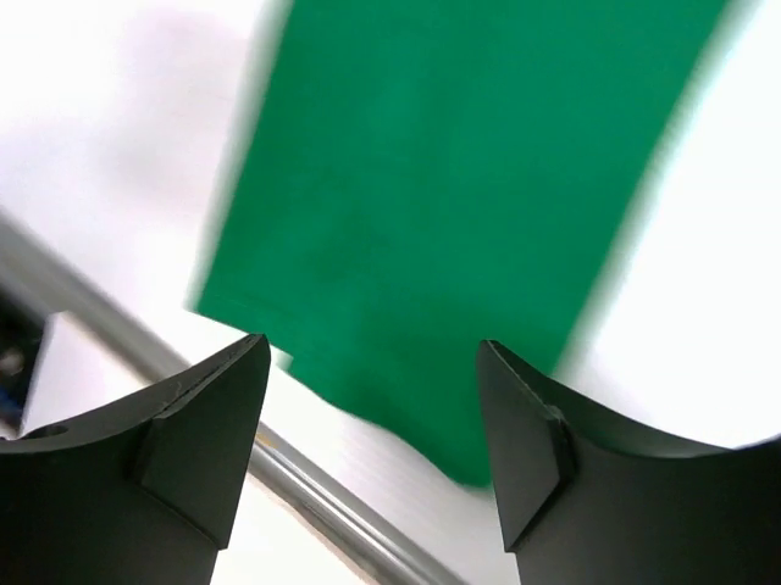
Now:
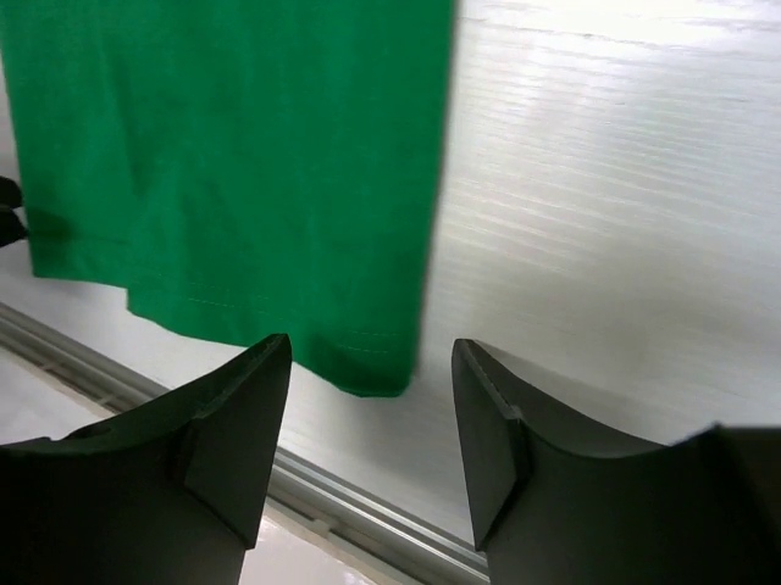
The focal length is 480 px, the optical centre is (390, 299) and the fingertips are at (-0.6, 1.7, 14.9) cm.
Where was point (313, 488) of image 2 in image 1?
[363, 535]
